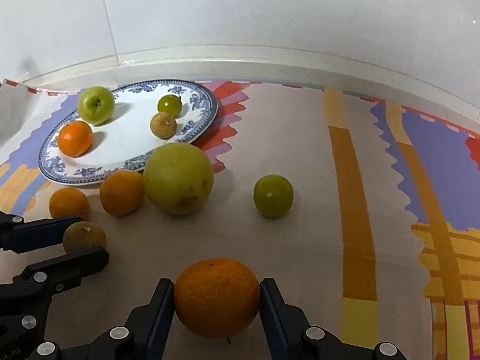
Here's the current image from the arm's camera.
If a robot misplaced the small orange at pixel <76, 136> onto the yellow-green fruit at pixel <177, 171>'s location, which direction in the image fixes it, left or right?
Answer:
Left
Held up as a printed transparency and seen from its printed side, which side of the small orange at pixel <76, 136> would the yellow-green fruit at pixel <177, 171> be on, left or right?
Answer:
Right
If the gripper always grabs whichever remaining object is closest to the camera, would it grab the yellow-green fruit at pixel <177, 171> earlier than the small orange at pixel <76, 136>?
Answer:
Yes
